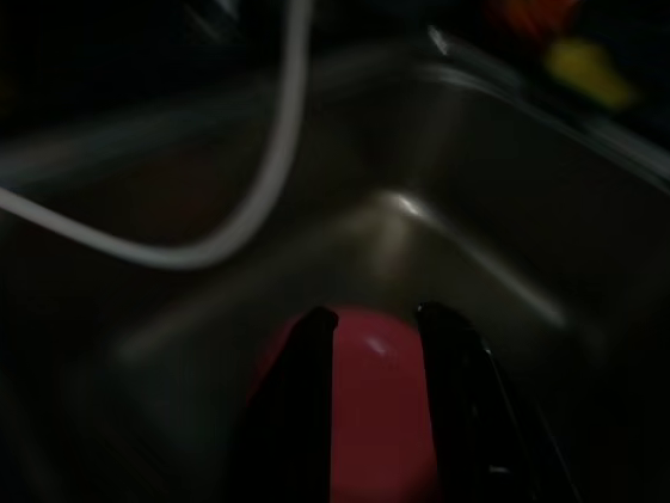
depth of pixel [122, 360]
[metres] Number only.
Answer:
0.394
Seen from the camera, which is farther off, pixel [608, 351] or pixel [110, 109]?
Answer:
pixel [608, 351]
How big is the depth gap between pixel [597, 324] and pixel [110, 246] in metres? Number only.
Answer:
0.210
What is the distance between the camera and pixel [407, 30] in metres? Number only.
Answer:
0.515
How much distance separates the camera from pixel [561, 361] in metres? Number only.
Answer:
0.513
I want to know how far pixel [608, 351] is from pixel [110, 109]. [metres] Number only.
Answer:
0.510
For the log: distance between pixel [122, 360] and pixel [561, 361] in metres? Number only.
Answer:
0.432
